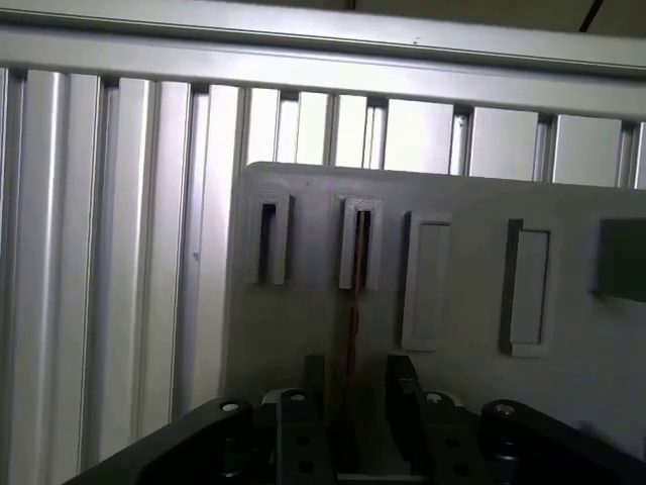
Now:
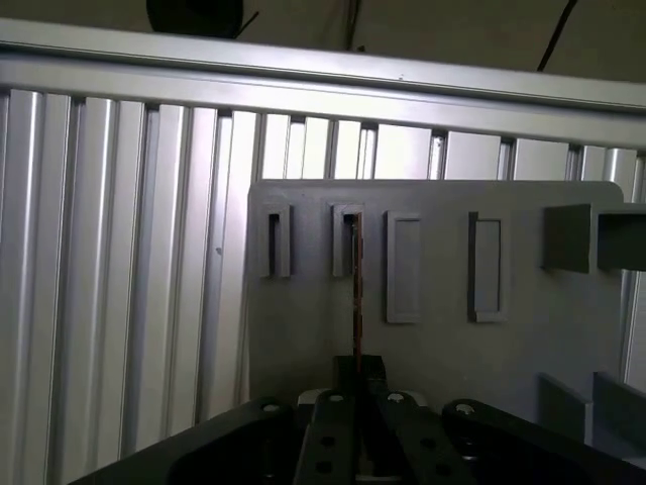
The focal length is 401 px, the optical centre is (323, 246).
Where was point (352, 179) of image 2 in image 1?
[357, 166]
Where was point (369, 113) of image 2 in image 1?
[378, 86]
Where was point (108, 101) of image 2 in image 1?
[56, 74]
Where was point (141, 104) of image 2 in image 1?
[97, 78]
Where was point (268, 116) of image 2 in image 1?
[254, 91]
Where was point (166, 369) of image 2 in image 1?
[132, 399]
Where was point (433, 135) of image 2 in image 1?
[455, 113]
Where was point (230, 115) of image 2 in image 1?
[207, 90]
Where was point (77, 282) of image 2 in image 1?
[23, 294]
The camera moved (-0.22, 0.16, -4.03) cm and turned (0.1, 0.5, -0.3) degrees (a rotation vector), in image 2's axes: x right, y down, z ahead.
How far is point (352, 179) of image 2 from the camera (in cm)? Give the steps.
Same point in image 1: (357, 166)
Lens distortion: small
With the camera's turn undone = (357, 166) rotated by (-0.1, -0.5, 0.3) degrees = (354, 167)
Parallax in y = 167 − 179 = -12 px
Pixels from centre = 167 − 246 = -79 px
Depth = (focal length × move down − pixels from centre × move ahead) ÷ parallax = (401 × 0.16 − (-79) × (-4.03)) ÷ (-12) = (64.16 − 318.37) ÷ (-12) = -254.21 ÷ (-12) = 21.2 cm
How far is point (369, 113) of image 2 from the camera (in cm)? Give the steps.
Same point in image 1: (378, 86)
Lens distortion: small
With the camera's turn undone = (378, 86) rotated by (-0.1, -0.5, 0.3) degrees = (375, 87)
Parallax in y = 87 − 113 = -26 px
Pixels from centre = 87 − 246 = -159 px
Depth = (focal length × move down − pixels from centre × move ahead) ÷ parallax = (401 × 0.16 − (-159) × (-4.03)) ÷ (-26) = (64.16 − 640.77) ÷ (-26) = -576.61 ÷ (-26) = 22.2 cm
